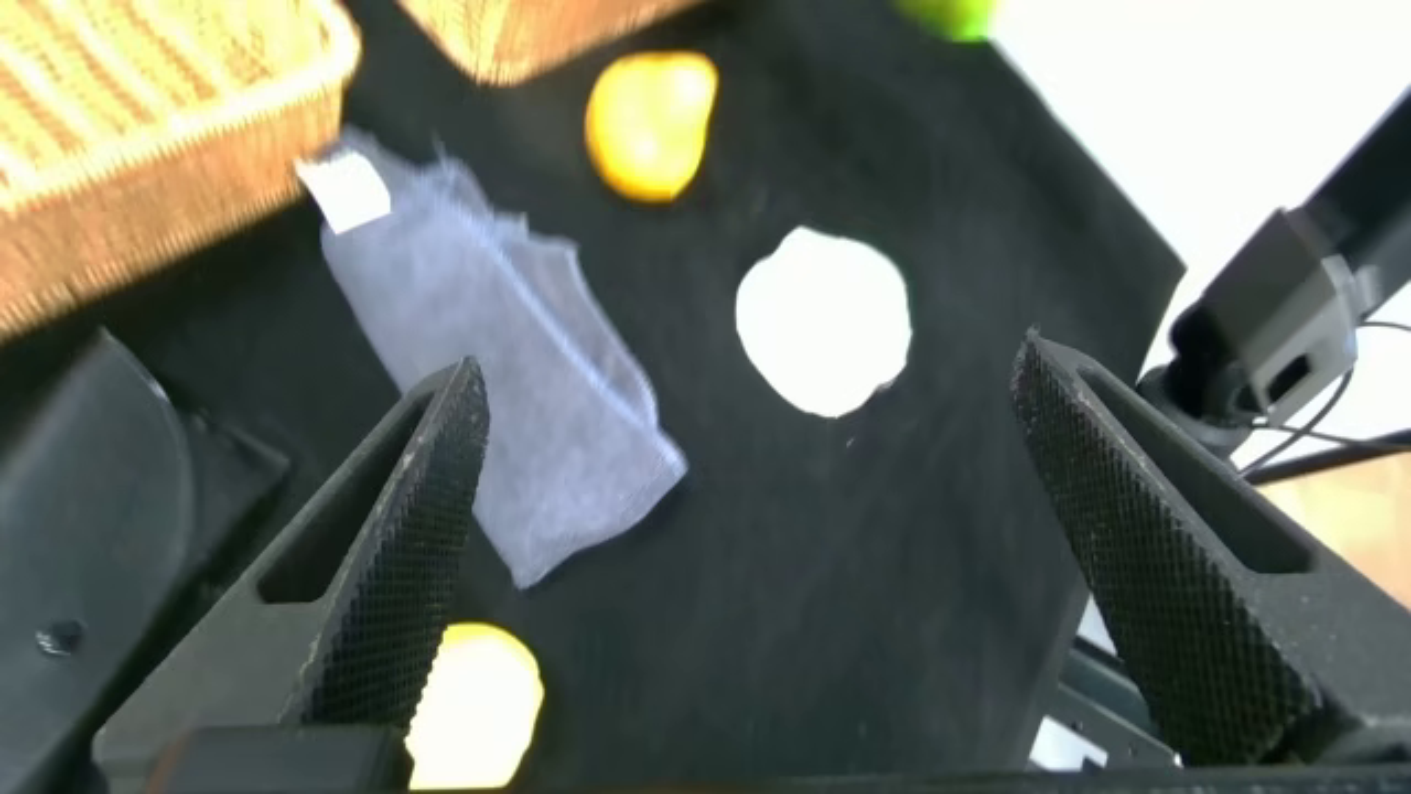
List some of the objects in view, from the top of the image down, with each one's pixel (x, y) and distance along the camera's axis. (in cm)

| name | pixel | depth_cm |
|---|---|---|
| yellow lemon | [647, 115] | 37.6 |
| wicker basket | [137, 135] | 23.1 |
| white round object | [825, 320] | 42.7 |
| gray cloth | [576, 457] | 30.1 |
| yellow lemon | [472, 724] | 22.7 |

